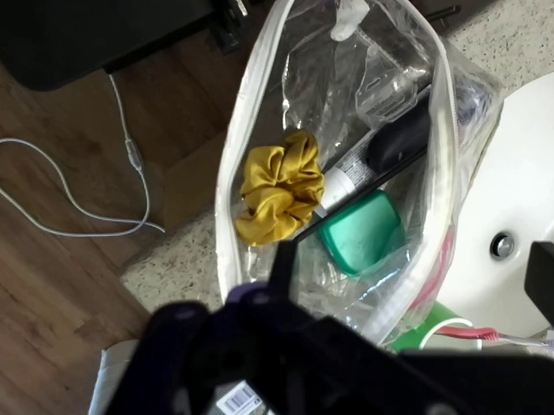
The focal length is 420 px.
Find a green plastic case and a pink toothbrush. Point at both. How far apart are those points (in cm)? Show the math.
Green plastic case: pixel (363, 230), depth ~ 42.1 cm
Pink toothbrush: pixel (467, 332), depth ~ 42.2 cm
Gap in the image plane ~ 14.5 cm
Depth gap = 42.2 - 42.1 = 0.1 cm
Distance = sqrt(gap in the image plane**2 + depth gap**2) = sqrt(14.5**2 + 0.1**2) = 14.5 cm
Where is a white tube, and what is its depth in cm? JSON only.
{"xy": [339, 189], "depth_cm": 39.6}
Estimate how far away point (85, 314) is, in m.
1.152
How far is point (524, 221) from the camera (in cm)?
71.4
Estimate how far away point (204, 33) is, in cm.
112.6
